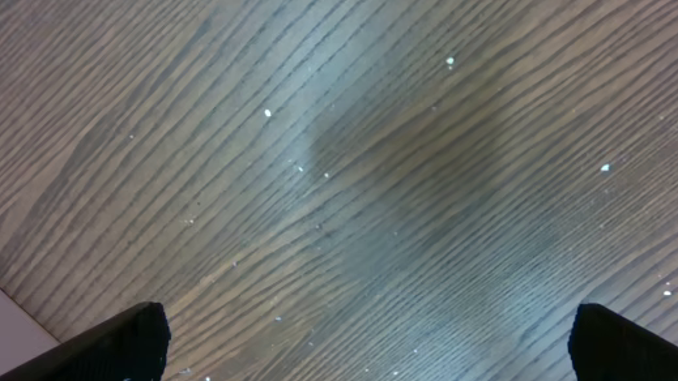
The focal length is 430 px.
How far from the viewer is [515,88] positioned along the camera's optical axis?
249 millimetres

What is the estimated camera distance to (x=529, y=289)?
27.6cm

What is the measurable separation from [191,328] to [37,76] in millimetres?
191

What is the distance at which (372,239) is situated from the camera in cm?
27.7

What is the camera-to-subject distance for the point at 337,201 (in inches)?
10.76

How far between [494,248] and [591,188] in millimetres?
71

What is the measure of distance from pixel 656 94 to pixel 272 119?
235 mm

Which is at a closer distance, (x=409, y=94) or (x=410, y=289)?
(x=409, y=94)

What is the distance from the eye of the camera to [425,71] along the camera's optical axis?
25.1cm

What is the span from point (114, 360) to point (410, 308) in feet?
0.75

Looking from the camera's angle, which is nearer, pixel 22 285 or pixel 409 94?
pixel 409 94

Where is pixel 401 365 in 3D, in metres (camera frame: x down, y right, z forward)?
(0.122, 0.044, 0.296)

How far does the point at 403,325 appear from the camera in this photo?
28.9cm

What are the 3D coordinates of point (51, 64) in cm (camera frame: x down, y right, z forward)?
(-7.9, -17.8, 26.8)

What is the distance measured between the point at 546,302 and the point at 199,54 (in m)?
0.27

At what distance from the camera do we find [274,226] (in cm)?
28.0

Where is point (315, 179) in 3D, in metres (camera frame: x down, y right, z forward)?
(-0.007, -0.014, 0.271)

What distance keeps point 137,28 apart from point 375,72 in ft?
0.48

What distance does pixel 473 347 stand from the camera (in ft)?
0.95

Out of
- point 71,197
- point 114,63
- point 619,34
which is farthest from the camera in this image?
point 71,197

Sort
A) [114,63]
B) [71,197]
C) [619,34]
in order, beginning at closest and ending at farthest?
[619,34] < [114,63] < [71,197]

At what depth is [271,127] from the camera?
0.27m

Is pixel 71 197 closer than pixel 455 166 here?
No
